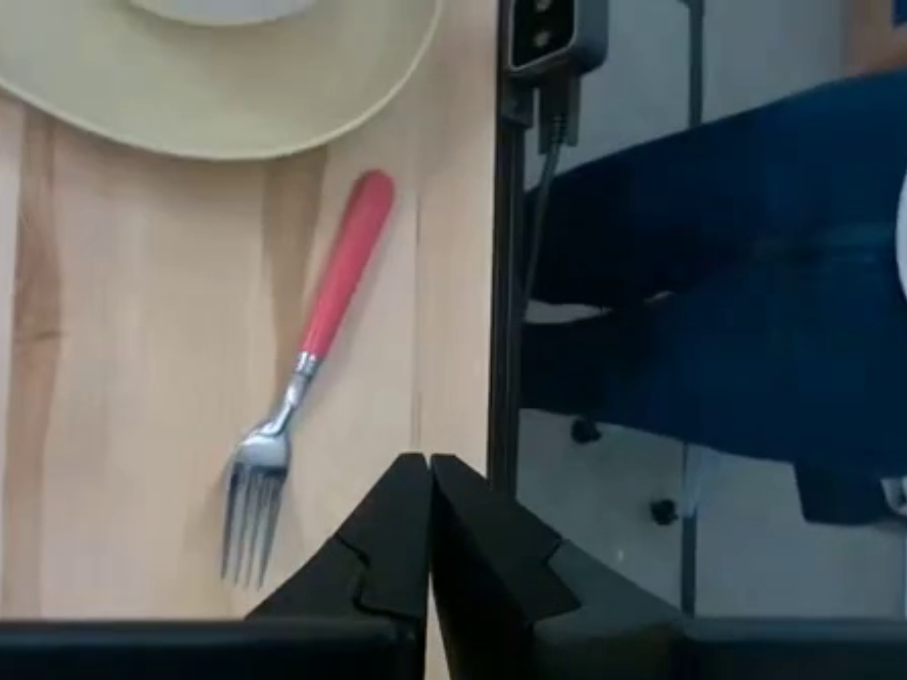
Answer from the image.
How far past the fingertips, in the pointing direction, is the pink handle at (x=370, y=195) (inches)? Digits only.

8.8

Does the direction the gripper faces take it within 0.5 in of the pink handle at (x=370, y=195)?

No.

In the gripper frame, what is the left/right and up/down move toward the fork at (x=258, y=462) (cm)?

6.3 left and 7.9 down

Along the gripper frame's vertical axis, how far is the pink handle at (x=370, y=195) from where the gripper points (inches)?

1.1 up

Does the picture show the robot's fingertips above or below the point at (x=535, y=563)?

Above.

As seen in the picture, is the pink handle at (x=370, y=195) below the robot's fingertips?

No.

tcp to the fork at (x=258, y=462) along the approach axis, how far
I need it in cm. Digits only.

16.0

